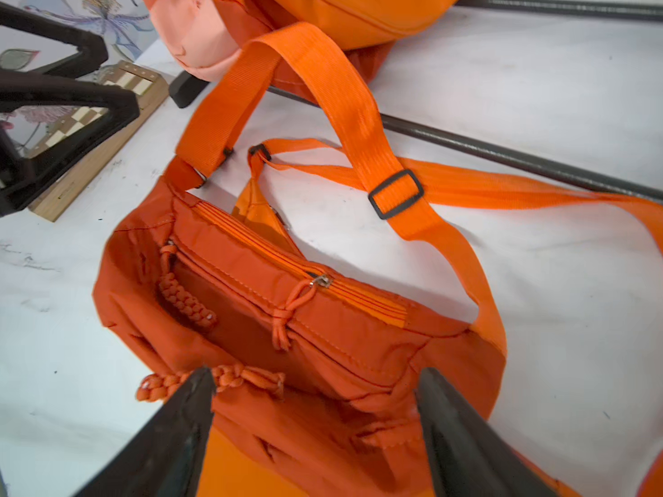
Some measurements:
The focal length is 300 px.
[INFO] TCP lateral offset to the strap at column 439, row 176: 0.110 m right
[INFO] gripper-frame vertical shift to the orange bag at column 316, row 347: 0.079 m down
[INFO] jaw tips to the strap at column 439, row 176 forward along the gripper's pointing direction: 0.193 m
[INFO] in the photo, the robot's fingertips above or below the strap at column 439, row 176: below
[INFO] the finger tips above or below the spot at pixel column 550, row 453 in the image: above
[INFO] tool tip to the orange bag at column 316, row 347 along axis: 0.085 m
